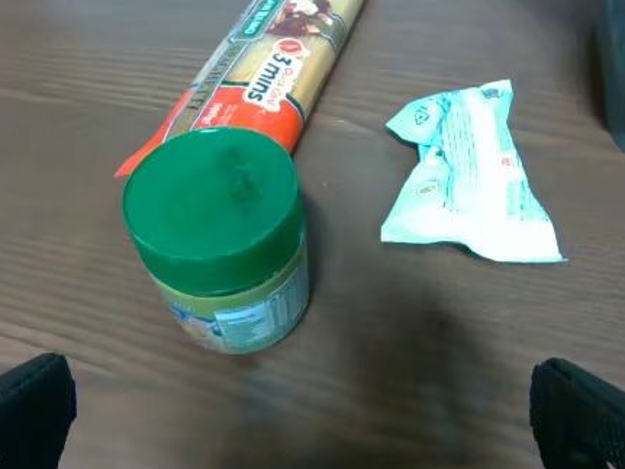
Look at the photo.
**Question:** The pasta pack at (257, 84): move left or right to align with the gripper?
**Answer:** Right.

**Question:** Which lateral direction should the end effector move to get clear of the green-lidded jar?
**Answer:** Right.

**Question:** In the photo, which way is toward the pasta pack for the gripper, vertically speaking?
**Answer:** Up.

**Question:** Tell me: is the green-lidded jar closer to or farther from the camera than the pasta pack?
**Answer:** Closer.

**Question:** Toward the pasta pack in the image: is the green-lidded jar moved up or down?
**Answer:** Up.

